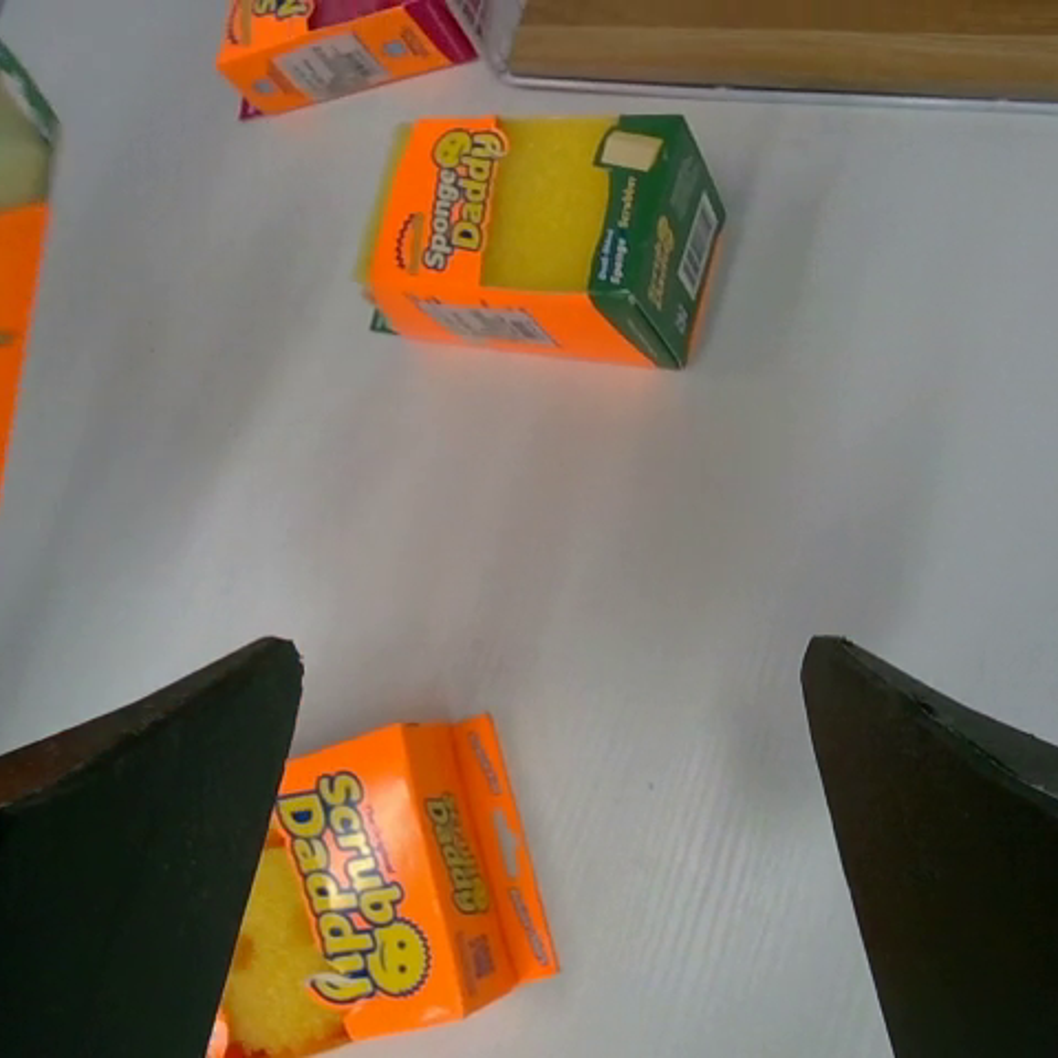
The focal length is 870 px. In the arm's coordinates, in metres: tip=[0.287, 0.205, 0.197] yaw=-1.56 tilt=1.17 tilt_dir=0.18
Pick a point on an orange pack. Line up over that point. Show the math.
Orange pack: pixel (292, 54)
Spot straight below the gripper: (741, 714)
Offset right in the image ≈ -0.196 m
Offset up in the image ≈ 0.320 m
Image right, in the arm's axes = (cos(yaw), sin(yaw)) = (cos(-1.56), sin(-1.56)) = (0.011, -1.000)
Image up, in the arm's axes = (-sin(yaw), cos(yaw)) = (1.000, 0.011)
Move = offset right * image right + offset up * image up = -0.196 * (0.011, -1.000) + 0.320 * (1.000, 0.011) = (0.318, 0.200) m
New position = tip + move = (0.287, 0.205) + (0.318, 0.200) = (0.605, 0.405) m
Distance to move = sqrt(0.318^2 + 0.200^2) = 0.376 m
Lined up to begin with (within 0.02 m)? 0.376 >= 0.02, so no
